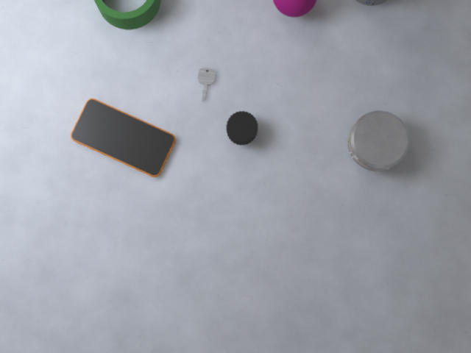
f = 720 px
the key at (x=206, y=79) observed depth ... 107.6cm
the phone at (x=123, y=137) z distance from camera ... 105.9cm
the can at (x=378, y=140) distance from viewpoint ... 103.4cm
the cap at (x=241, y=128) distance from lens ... 104.2cm
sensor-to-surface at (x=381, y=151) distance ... 103.2cm
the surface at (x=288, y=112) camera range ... 107.4cm
